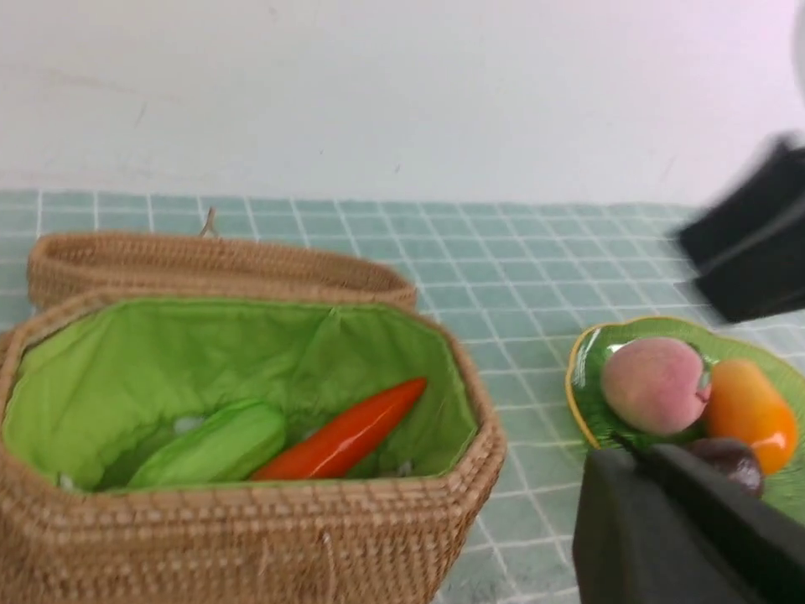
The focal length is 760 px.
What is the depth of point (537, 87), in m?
0.769
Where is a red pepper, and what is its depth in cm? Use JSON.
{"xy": [347, 439], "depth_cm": 43.9}
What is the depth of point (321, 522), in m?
0.334
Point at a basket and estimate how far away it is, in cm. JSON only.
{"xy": [79, 261], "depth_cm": 56.8}
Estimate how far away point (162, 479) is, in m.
0.419
